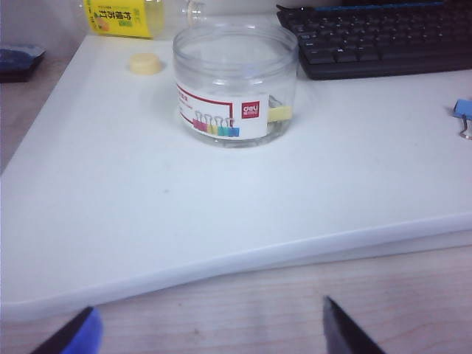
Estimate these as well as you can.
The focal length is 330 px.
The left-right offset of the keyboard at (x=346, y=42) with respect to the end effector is 0.12 metres right.
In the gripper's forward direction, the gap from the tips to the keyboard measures 0.33 metres.
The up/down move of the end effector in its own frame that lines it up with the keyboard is 0.03 metres up.
